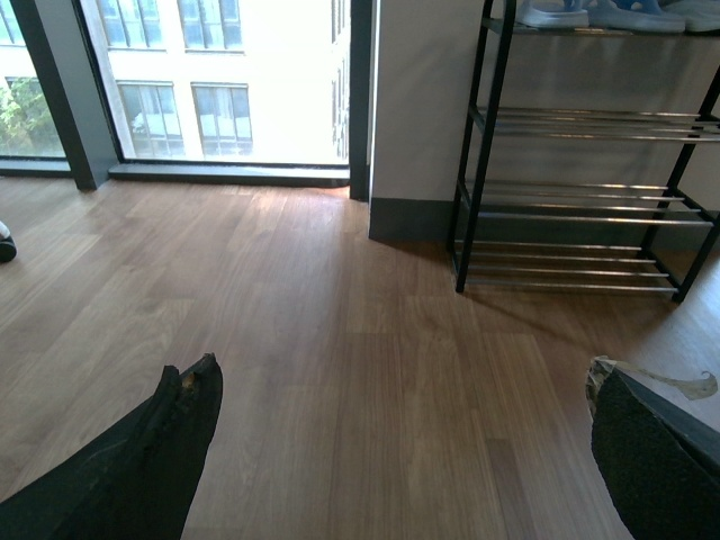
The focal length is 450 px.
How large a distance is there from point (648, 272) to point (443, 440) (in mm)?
680

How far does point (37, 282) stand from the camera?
38.30 inches

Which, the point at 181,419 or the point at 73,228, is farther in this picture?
the point at 73,228

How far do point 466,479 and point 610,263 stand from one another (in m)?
0.687

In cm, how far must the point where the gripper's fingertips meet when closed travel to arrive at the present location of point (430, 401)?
63.2

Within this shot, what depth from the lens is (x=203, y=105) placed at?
4.775ft

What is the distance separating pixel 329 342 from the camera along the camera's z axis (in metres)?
0.807

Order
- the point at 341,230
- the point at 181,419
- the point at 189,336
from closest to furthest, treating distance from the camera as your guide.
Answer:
the point at 181,419 → the point at 189,336 → the point at 341,230

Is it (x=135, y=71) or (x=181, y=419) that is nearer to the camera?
(x=181, y=419)

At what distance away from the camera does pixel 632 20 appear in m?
0.674

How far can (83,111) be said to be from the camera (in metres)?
1.351

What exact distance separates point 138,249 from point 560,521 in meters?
1.024

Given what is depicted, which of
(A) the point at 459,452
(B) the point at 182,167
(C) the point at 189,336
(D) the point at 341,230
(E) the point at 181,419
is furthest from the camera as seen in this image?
(B) the point at 182,167

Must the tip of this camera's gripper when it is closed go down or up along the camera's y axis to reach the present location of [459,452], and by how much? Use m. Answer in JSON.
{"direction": "down", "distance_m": 0.227}

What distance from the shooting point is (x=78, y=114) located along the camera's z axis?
133.2 cm

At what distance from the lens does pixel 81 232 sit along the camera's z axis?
1166 millimetres

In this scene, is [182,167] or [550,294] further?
[182,167]

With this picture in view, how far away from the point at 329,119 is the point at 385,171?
1.518ft

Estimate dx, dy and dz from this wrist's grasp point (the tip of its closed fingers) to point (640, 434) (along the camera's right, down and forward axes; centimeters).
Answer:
(4.2, 0.7, -2.2)

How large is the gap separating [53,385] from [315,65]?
1094 millimetres

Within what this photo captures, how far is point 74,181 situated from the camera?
1.471 m

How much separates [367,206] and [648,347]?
30.50 inches

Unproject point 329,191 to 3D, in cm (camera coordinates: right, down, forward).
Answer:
(-9.1, -25.9, 138.3)

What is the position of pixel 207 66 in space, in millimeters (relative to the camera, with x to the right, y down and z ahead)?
(-472, -653, 1390)

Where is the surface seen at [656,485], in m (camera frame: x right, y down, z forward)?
(0.052, 0.036, 0.077)

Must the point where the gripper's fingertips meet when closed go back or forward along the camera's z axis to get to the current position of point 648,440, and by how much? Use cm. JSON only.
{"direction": "back", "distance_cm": 2.4}

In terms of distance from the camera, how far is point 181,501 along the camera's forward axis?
0.082 meters
